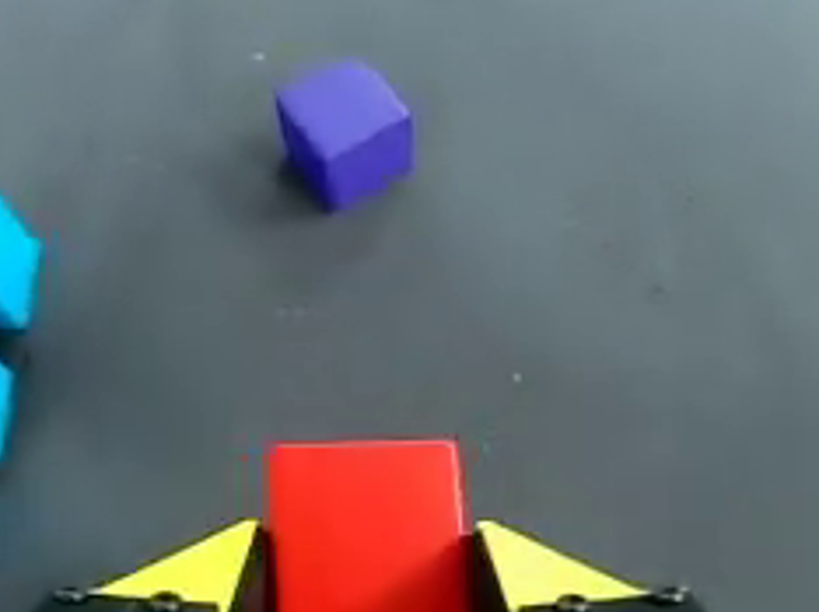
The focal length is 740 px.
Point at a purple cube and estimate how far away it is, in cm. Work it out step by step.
Pixel: (344, 124)
Edges: (316, 70), (377, 192)
Apparent span = √((377 − 316)² + (192 − 70)²) = 136 px
Actual span ≈ 4.3 cm
Distance = focal length × actual span / apparent span = 740 × 4.3 / 136 = 23.4 cm
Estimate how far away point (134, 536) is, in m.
0.190
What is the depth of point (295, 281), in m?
0.226
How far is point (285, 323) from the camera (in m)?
0.220
